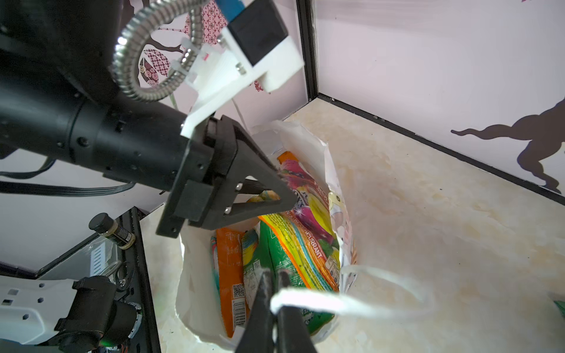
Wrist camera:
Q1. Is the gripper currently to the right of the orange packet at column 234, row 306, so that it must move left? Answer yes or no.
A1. yes

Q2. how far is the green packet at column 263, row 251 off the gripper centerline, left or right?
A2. left: 1.7cm

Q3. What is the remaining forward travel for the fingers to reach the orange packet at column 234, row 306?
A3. ~8.8cm

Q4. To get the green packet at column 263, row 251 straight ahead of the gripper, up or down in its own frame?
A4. down

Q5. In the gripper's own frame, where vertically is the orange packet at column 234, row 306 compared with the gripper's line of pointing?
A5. down: 16.8cm

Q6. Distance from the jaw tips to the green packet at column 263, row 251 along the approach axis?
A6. ~12.2cm

